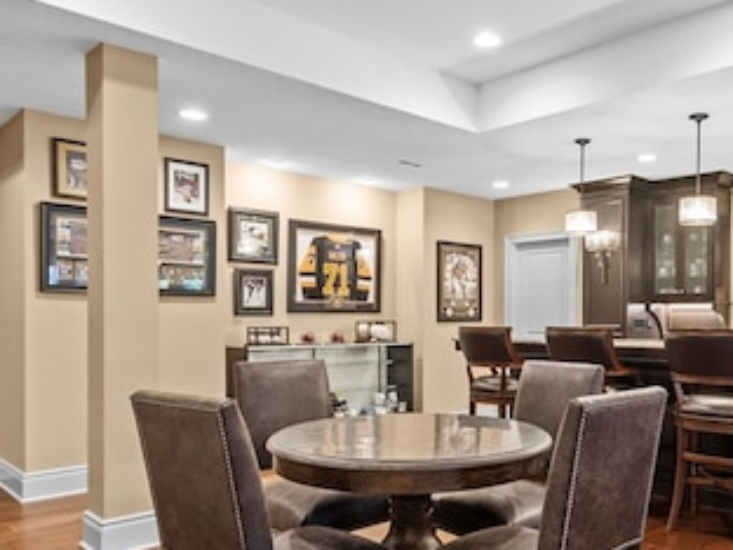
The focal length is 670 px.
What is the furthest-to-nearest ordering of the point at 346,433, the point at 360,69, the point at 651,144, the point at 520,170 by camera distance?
the point at 520,170 > the point at 651,144 > the point at 360,69 > the point at 346,433

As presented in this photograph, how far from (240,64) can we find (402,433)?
7.53 ft

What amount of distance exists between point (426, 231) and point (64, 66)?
373 cm

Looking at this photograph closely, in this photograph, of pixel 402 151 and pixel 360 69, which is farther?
pixel 402 151

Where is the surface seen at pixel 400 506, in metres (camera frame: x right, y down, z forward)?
(0.12, 0.77, 2.21)

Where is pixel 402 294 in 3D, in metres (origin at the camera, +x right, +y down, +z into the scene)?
(0.43, 0.22, 7.06)

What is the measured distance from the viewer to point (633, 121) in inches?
169

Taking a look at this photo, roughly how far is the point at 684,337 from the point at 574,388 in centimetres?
89

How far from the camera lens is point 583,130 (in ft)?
15.1

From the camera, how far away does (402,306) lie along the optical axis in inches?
277

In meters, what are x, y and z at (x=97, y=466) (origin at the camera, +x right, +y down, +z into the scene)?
(-1.28, 0.96, 3.58)

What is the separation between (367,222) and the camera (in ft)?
23.0

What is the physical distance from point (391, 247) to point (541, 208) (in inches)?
67.5

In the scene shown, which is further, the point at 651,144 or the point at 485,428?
the point at 651,144

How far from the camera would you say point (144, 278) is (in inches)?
142

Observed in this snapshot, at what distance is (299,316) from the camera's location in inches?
254

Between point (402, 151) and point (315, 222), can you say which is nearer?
point (402, 151)

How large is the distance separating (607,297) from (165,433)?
17.6ft

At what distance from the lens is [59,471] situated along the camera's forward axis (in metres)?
4.72

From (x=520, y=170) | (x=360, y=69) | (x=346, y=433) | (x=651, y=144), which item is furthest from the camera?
(x=520, y=170)

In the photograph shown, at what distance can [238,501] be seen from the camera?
1.60m

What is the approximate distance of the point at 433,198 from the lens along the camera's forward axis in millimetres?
7049

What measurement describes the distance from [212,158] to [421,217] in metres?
2.24
